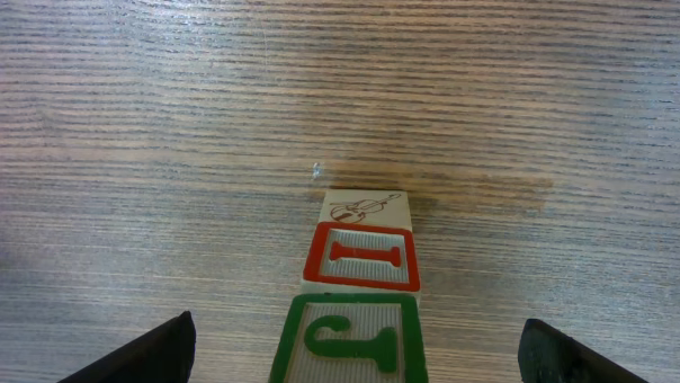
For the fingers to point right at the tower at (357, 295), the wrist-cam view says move up.
